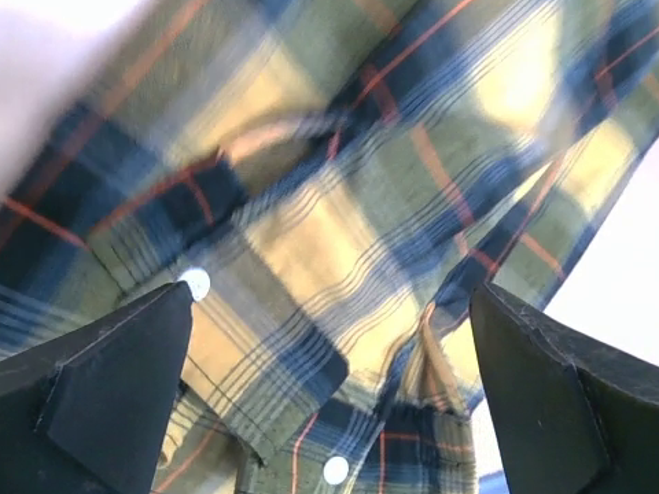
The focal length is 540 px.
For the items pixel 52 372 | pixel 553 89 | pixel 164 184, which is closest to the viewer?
pixel 52 372

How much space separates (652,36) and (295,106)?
0.765 ft

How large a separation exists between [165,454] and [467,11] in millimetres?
222

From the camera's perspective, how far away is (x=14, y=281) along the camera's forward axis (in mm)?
174

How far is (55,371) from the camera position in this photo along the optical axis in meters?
0.088

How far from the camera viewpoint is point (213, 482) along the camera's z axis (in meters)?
0.255

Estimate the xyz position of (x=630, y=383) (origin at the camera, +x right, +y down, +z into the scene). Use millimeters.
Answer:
(43, 19, 75)

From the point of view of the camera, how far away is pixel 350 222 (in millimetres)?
224

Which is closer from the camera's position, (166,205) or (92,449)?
(92,449)

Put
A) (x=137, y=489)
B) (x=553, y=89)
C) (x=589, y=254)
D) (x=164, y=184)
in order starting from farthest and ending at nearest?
(x=589, y=254), (x=553, y=89), (x=164, y=184), (x=137, y=489)

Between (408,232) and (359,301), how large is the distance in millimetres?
38

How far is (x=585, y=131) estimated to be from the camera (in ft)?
0.968

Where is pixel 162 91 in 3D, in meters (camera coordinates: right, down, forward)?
(-0.056, -0.052, 0.181)

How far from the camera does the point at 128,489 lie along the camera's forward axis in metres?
0.112

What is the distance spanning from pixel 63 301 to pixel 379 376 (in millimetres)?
151

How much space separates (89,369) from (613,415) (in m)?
0.084

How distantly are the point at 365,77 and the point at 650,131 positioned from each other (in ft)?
0.789

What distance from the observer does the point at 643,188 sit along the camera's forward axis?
39.7cm

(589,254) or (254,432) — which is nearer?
(254,432)

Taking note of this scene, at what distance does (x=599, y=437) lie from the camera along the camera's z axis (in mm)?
74

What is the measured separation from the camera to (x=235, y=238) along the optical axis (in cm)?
20.8

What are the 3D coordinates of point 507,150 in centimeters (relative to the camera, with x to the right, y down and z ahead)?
(8.4, -4.5, 24.7)
